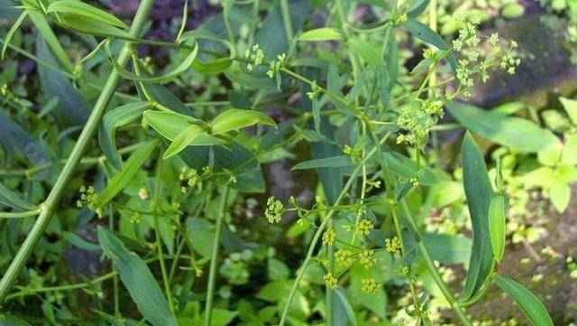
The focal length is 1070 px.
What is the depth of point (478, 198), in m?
0.470
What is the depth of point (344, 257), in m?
0.439
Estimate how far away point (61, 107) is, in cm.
59.2
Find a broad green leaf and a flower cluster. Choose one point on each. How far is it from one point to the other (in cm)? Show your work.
Broad green leaf: pixel (477, 218), depth ~ 46.6 cm
Flower cluster: pixel (418, 120), depth ~ 44.6 cm
Offset in the image plane ~ 5.0 cm
Depth offset = 46.6 - 44.6 = 2.0 cm
Total distance = sqrt(offset in the image plane**2 + depth offset**2) = sqrt(5.0**2 + 2.0**2) = 5.4 cm
